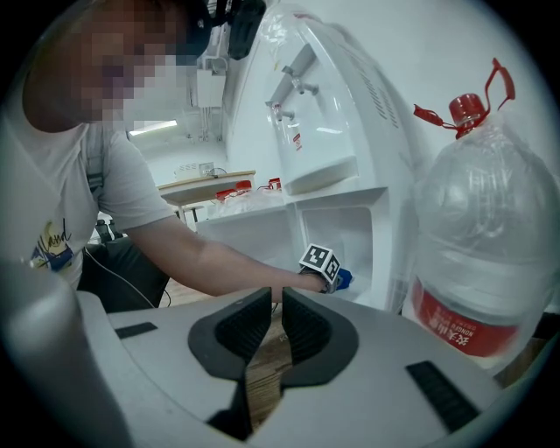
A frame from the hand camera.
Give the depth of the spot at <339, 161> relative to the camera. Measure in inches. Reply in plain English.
In camera coordinates, the spot at <339, 161> has a depth of 7.5 inches.
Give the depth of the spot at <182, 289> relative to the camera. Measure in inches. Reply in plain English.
In camera coordinates, the spot at <182, 289> has a depth of 28.5 inches.
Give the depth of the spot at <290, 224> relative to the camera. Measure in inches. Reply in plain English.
In camera coordinates, the spot at <290, 224> has a depth of 17.4 inches.
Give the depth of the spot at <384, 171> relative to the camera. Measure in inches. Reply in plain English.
In camera coordinates, the spot at <384, 171> has a depth of 6.6 inches.
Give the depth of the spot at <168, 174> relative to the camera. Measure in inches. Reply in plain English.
In camera coordinates, the spot at <168, 174> has a depth of 95.1 inches.
